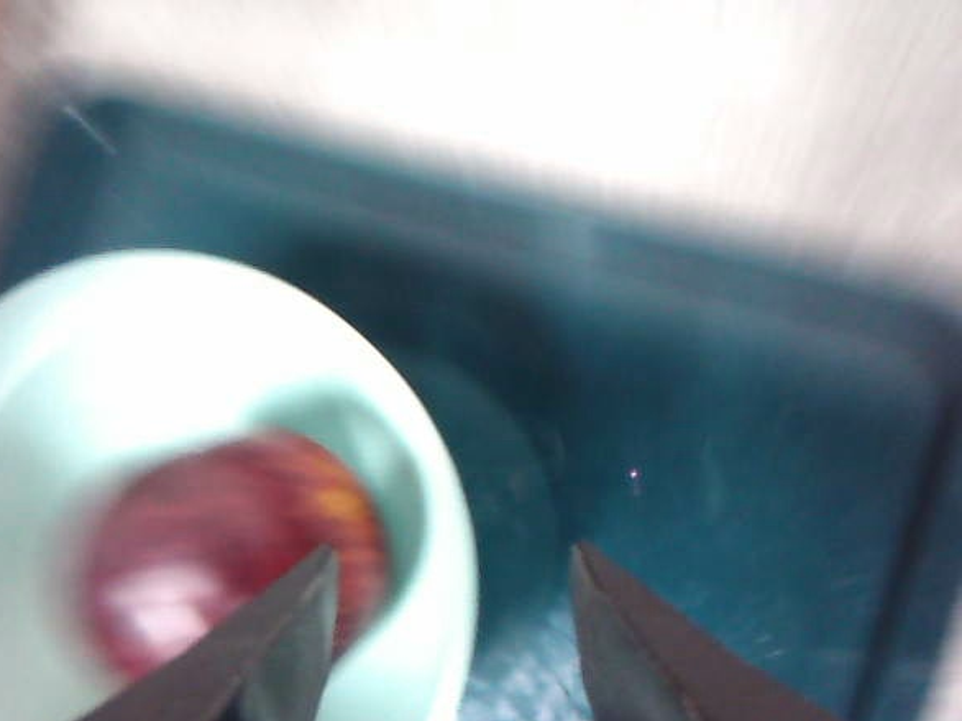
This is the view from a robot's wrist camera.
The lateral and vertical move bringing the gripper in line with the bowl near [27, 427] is 9.8 cm left and 0.2 cm up.
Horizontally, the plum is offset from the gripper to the left.
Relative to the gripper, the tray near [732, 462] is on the right.
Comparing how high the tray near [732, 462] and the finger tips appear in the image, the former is higher.
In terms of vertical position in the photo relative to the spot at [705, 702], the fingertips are further up.
